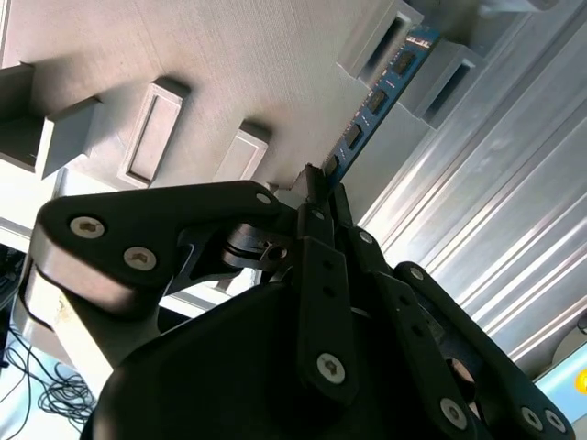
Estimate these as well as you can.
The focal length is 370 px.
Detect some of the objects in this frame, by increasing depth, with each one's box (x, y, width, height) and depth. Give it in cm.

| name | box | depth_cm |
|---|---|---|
| gray slotted block | [338, 0, 85, 86] | 15.1 |
| gray slotted block | [399, 40, 86, 88] | 15.8 |
| gray slotted block | [118, 78, 72, 110] | 18.1 |
| gray open box | [0, 64, 99, 116] | 18.3 |
| gray slotted block | [214, 122, 57, 60] | 18.9 |
| black cable bundle | [0, 328, 96, 112] | 149.3 |

